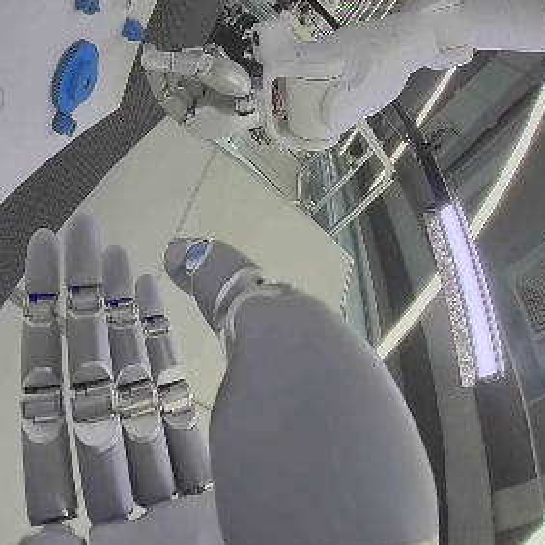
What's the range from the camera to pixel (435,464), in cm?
172.9 centimetres
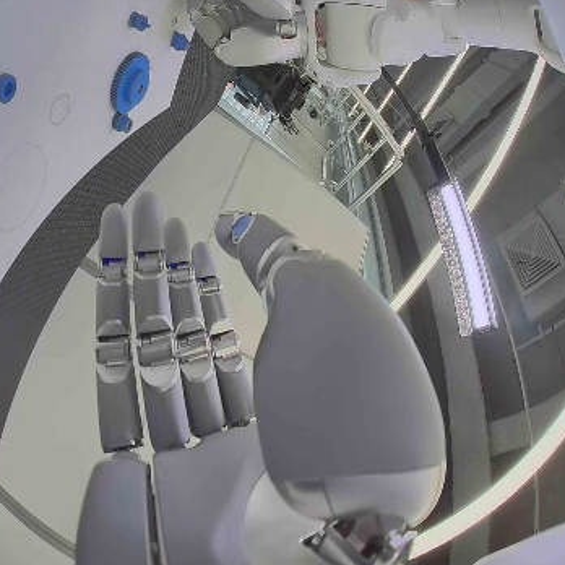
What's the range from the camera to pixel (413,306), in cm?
222.0 centimetres
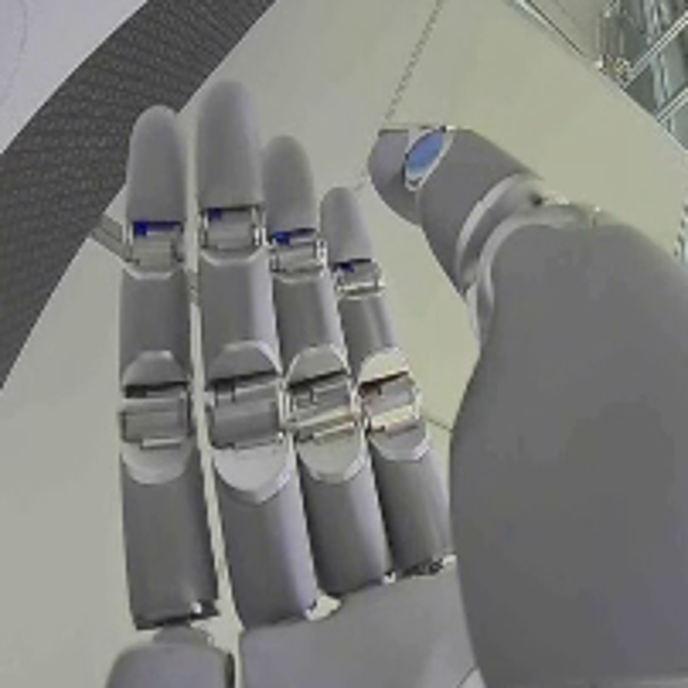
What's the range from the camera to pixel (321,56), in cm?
131.5 centimetres
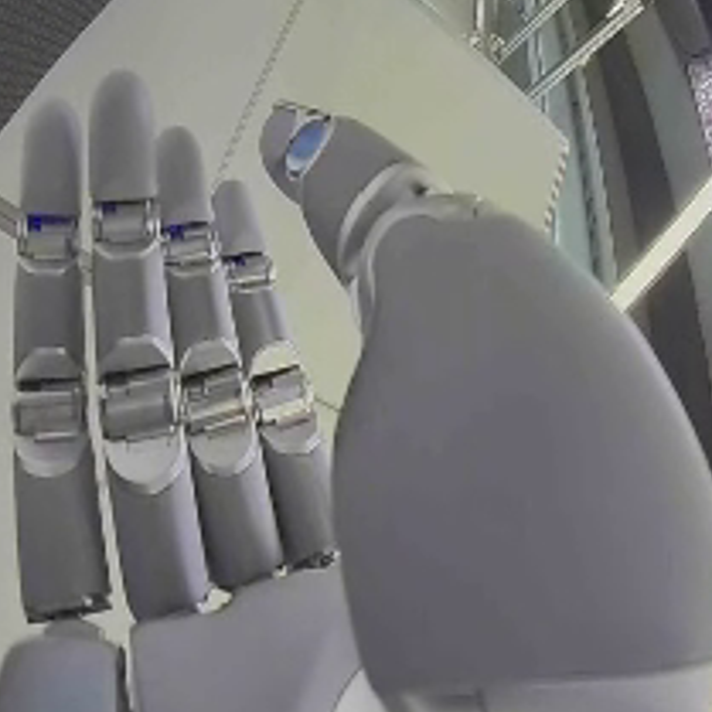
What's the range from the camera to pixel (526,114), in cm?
139.9 centimetres
